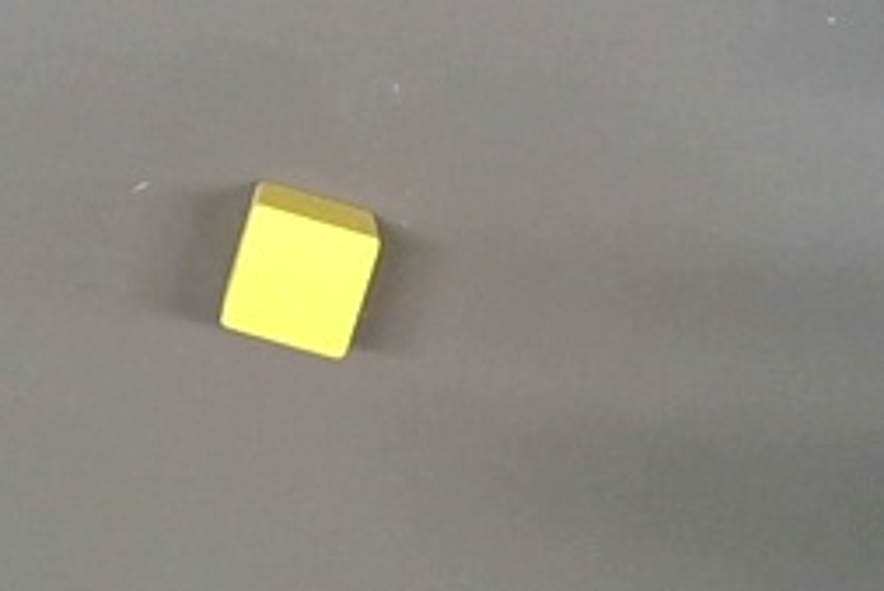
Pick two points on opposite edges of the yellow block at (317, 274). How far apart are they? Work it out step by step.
Real span: about 4.9 cm
Endpoints: (240, 252), (364, 288)
Apparent span = sqrt((364 - 240)^2 + (288 - 252)^2) = 129 px
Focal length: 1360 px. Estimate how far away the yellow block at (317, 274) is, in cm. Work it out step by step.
Distance = focal length * real span / apparent span = 1360 * 4.9 / 129 = 51.7 cm
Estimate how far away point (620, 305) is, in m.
0.558
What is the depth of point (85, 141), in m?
0.556
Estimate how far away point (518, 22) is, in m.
0.541
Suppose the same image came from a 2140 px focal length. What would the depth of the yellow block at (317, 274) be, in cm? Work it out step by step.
Distance = focal length * real span / apparent span = 2140 * 4.9 / 129 = 81.3 cm
